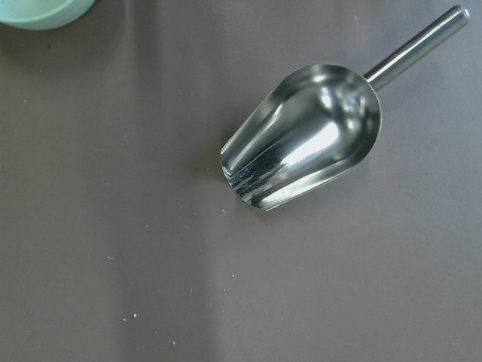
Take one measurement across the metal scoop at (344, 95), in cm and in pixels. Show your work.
True size ≈ 7.8 cm
Endpoints: (314, 65), (379, 130)
Size in the image = √((379 - 314)² + (130 - 65)²) = 92 px
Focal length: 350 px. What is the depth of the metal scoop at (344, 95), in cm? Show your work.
Distance = focal length × true size / size in the image = 350 × 7.8 / 92 = 29.7 cm
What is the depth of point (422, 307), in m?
0.326
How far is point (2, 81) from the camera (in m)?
0.340
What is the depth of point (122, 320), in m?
0.334
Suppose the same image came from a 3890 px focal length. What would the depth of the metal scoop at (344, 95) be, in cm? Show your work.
Distance = focal length × true size / size in the image = 3890 × 7.8 / 92 = 329.8 cm
